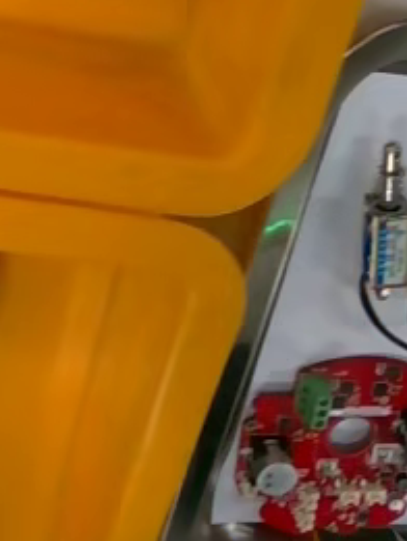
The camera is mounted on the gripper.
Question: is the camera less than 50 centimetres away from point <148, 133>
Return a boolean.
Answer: True

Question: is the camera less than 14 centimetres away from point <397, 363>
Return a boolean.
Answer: False

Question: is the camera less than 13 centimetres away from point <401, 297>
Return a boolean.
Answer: False

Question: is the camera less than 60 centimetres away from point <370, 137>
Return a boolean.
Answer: True

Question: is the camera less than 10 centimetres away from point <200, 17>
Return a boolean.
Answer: False

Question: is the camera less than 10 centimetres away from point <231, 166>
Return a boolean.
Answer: False

